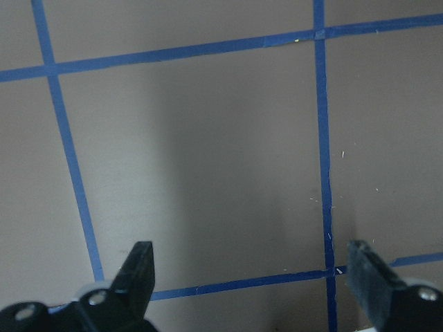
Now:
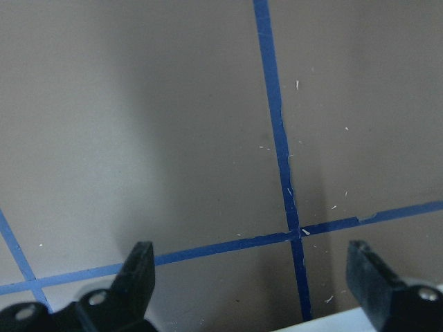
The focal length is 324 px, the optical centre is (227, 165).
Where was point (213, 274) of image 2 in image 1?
[259, 303]
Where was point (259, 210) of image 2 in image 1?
[304, 250]
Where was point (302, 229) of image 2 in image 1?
[336, 268]
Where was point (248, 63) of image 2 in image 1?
[308, 136]
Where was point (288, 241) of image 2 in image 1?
[324, 277]
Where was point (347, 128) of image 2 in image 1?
[377, 189]
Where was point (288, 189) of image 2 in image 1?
[329, 234]
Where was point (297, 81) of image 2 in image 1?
[343, 151]
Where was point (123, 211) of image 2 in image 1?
[194, 243]
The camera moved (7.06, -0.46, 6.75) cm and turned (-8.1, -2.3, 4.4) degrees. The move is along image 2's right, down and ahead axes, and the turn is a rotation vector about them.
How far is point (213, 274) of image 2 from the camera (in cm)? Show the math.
In image 1: (259, 303)
Lens distortion: small
Without the rotation = (259, 303) rotated by (8.1, 2.3, -4.4) degrees = (279, 249)
Disparity in x = 279 − 213 = 66 px
Pixels from centre = 279 − 227 = 52 px
Depth = (focal length × move right − pixels from centre × move ahead) / disparity = (324 × 7.06 − 52 × 6.75) / 66 = (2287.44 − 351) / 66 = 1936.44 / 66 = 29.3 cm
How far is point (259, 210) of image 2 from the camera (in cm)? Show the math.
In image 1: (304, 250)
Lens distortion: small
Without the rotation = (304, 250) rotated by (8.1, 2.3, -4.4) degrees = (320, 197)
Disparity in x = 320 − 259 = 61 px
Pixels from centre = 320 − 227 = 93 px
Depth = (focal length × move right − pixels from centre × move ahead) / disparity = (324 × 7.06 − 93 × 6.75) / 61 = (2287.44 − 627.75) / 61 = 1659.69 / 61 = 27.2 cm
